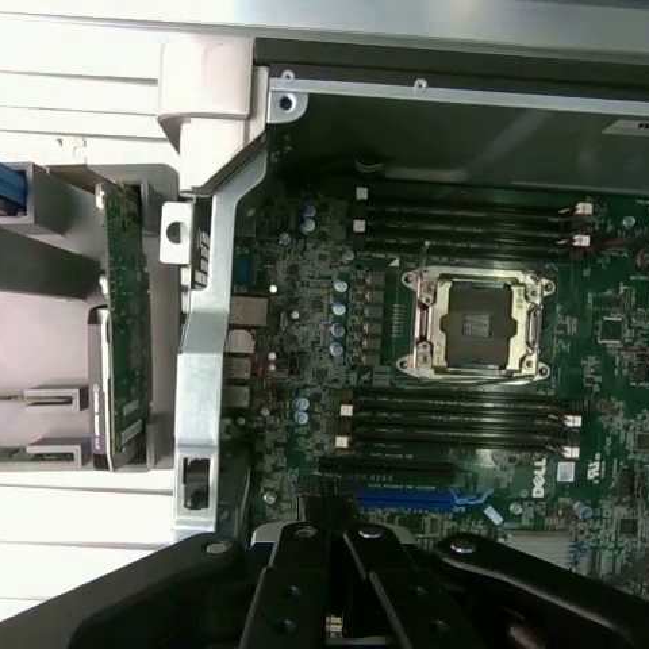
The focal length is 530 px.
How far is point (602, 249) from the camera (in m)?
0.33
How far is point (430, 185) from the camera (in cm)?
34.8
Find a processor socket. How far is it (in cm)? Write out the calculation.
Location: (477, 323)
Opposite edges: (414, 322), (539, 329)
Span in the image = sqrt((539 - 414)^2 + (329 - 322)^2) = 125 px
True span ≈ 8.3 cm
Distance from the camera = focal length * true span / span in the image = 530 * 8.3 / 125 = 35.2 cm
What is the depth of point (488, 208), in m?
0.35
